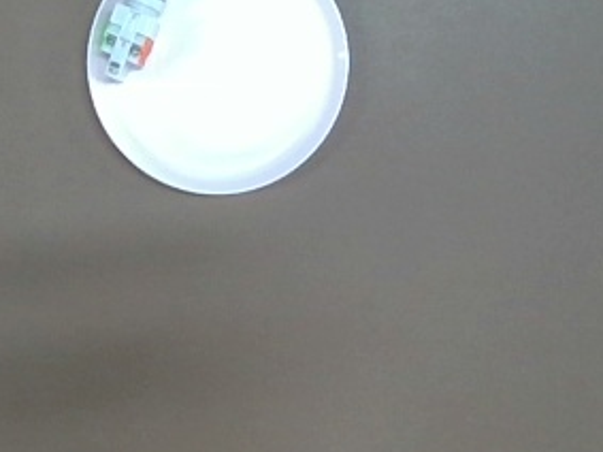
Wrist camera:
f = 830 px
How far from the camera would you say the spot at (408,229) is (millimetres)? Roughly 620 millimetres
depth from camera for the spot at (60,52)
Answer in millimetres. Roughly 580 millimetres
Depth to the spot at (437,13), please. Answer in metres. Roughly 0.599 metres
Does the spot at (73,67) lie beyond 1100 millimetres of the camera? Nope
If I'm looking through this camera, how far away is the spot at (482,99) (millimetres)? Roughly 610 millimetres
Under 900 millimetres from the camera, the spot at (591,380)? Yep
